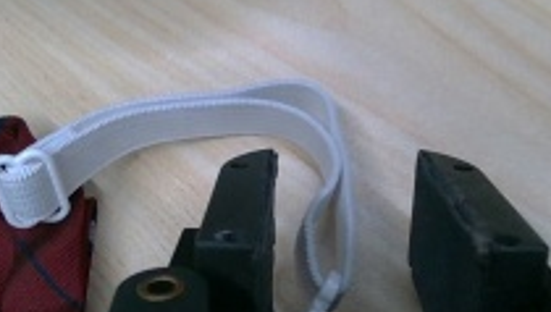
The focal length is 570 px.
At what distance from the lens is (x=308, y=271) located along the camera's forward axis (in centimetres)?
10.2

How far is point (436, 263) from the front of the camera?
0.271 ft

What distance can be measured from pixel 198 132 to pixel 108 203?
24 millimetres

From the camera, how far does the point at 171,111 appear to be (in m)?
0.117

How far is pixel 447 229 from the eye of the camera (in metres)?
0.078

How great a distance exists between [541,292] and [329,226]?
0.050 meters

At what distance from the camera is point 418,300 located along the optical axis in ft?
0.353

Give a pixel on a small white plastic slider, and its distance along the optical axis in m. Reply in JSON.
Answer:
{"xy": [24, 184], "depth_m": 0.102}

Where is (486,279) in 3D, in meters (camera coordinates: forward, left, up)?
(0.068, -0.025, -0.015)

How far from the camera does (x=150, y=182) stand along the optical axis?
0.123 metres

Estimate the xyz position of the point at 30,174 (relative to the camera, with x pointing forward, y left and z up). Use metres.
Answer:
(0.101, 0.043, -0.003)

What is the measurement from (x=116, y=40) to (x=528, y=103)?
96 mm

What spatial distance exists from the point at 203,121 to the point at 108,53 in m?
0.035

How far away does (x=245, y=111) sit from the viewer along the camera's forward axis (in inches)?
4.65

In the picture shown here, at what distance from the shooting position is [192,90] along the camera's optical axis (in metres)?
0.131

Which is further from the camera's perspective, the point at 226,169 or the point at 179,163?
the point at 179,163

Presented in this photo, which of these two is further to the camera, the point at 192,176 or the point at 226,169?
the point at 192,176
